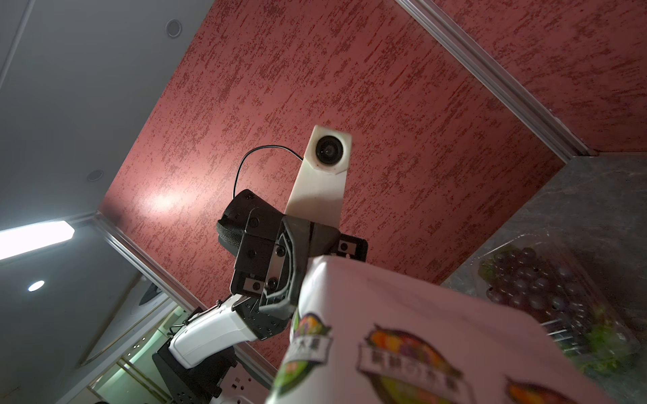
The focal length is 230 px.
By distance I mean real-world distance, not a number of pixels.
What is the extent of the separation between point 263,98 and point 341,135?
20.83 inches

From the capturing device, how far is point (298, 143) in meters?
0.637

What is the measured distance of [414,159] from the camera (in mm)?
610

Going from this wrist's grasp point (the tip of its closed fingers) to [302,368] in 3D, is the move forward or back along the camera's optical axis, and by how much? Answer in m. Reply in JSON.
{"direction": "back", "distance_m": 0.044}

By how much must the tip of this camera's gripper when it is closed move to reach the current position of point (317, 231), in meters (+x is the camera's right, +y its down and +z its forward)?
(-0.002, -0.029, 0.060)

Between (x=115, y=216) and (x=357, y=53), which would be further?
(x=115, y=216)

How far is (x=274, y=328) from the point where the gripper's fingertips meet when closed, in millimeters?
191

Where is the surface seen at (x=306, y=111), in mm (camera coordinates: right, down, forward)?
(-37, -220, 621)

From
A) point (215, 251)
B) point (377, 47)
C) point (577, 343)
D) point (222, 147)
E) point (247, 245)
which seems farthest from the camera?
point (215, 251)

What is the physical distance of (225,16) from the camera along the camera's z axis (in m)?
0.605

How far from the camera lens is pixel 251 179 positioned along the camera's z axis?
2.194 feet

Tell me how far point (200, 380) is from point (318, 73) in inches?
25.69

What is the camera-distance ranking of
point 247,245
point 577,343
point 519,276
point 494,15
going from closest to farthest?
1. point 247,245
2. point 577,343
3. point 519,276
4. point 494,15

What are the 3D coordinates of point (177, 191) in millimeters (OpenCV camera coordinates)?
(-441, -18, 702)

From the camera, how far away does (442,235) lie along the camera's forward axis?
0.634 meters

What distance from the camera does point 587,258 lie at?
385 millimetres

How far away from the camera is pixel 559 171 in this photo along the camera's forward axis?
1.794ft

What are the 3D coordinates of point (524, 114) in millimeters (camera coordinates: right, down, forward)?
(496, -188, 548)

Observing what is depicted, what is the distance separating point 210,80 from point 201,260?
50.8 centimetres

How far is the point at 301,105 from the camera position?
62.1 centimetres

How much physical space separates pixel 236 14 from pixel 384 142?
504 mm

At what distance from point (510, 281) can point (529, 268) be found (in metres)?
0.035

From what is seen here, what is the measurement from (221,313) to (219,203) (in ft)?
1.514

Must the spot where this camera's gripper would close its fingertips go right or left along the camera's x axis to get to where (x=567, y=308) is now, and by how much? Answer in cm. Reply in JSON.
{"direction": "right", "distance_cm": 33.1}

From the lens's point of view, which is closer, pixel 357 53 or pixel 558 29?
pixel 558 29

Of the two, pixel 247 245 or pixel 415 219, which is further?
pixel 415 219

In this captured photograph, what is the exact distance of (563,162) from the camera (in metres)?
0.568
